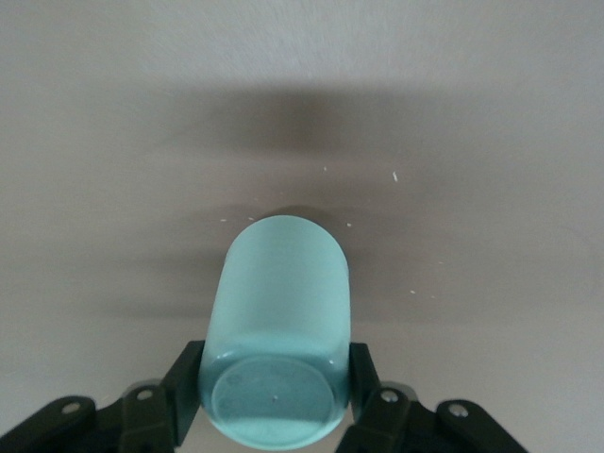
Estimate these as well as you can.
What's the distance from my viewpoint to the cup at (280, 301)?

From the viewpoint of this photo, the cup at (280, 301) is 136 mm away.

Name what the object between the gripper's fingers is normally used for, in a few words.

Holding drinks

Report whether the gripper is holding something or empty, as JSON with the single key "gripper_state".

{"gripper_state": "holding something"}

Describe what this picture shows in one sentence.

A black robotic gripper holds a pale mint green cup in front of a plain, light greyish surface with a few small white specks on it.

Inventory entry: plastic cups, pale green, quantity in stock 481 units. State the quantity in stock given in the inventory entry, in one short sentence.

The quantity in stock is 481 units.

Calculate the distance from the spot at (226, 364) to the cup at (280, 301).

In the real scene, the spot at (226, 364) and the cup at (280, 301) are separated by 29 mm, point to point.

